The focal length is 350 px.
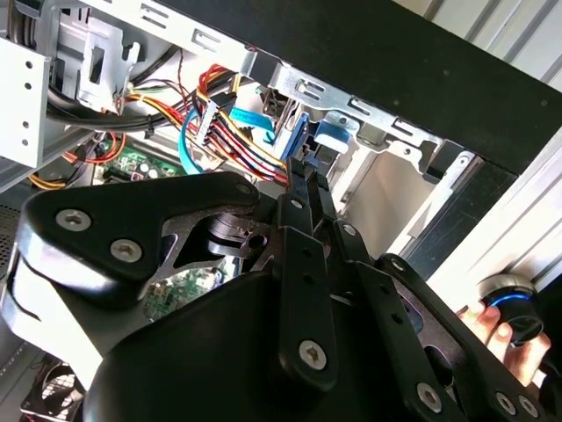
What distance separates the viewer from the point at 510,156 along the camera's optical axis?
15.4 cm

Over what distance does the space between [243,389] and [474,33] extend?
33.2cm

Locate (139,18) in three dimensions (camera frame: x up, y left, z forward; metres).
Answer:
(0.076, 0.056, 0.138)

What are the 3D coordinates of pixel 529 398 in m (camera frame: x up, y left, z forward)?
(-0.047, -0.062, 0.085)

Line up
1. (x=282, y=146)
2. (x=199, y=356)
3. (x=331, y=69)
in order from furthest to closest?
(x=282, y=146), (x=331, y=69), (x=199, y=356)

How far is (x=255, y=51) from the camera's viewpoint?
142 mm

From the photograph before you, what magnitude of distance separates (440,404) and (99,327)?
66 mm

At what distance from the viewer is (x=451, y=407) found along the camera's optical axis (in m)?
0.066

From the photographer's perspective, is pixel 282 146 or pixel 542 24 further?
pixel 542 24

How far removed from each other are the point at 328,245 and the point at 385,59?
0.257 ft

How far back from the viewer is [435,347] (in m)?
0.098

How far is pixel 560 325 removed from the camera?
461 mm

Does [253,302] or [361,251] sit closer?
[253,302]

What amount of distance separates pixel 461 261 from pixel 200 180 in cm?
38.7

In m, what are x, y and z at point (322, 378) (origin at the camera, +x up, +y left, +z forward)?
(-0.030, -0.008, 0.062)

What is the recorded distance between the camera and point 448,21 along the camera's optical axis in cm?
28.2

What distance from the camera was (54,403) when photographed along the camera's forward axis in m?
0.342

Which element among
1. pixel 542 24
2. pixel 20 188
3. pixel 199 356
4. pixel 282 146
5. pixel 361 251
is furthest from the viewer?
pixel 20 188

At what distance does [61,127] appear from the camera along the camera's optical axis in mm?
264

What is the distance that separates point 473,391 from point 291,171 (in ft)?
0.326

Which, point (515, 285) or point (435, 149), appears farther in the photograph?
point (515, 285)

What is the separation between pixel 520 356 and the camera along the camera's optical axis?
0.404 meters

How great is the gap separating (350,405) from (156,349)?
1.49 inches
